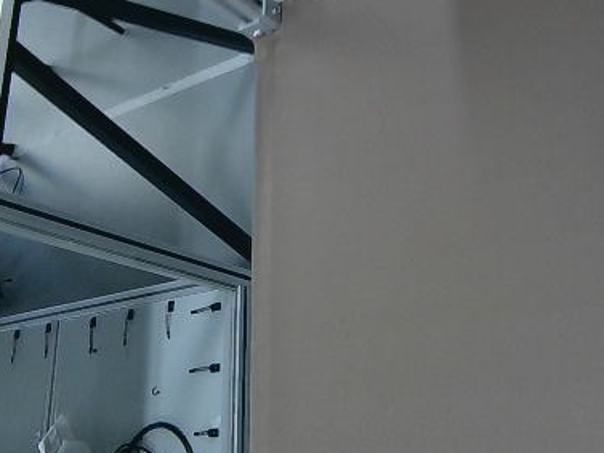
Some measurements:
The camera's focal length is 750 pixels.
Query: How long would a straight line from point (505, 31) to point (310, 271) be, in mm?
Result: about 257 mm
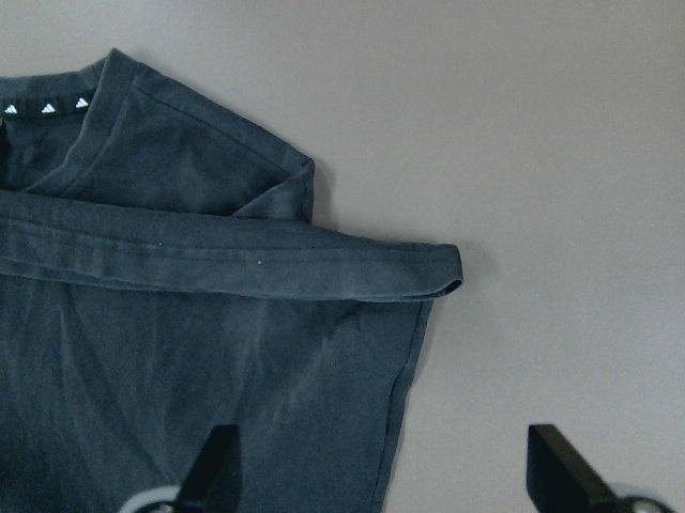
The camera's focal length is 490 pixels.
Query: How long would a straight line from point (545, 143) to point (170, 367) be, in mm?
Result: about 237 mm
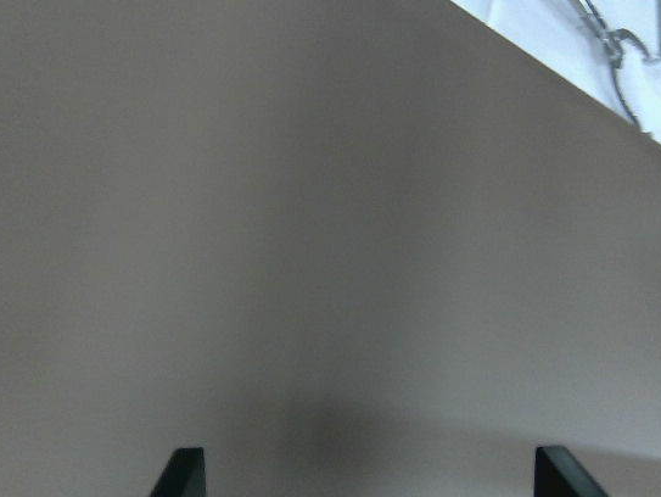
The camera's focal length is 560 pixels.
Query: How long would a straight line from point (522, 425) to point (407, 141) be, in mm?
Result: about 194 mm
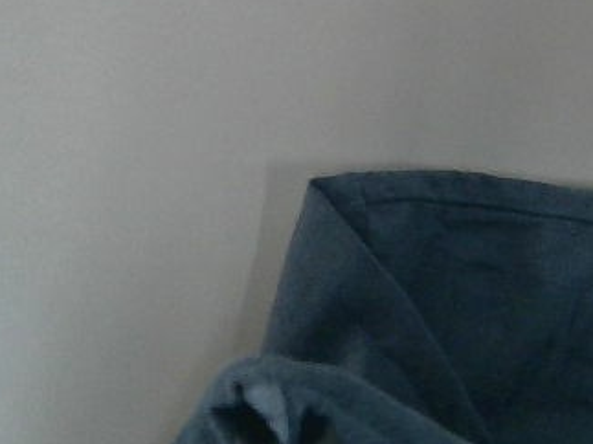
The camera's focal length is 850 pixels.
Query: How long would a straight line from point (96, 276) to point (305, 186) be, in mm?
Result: about 74 mm
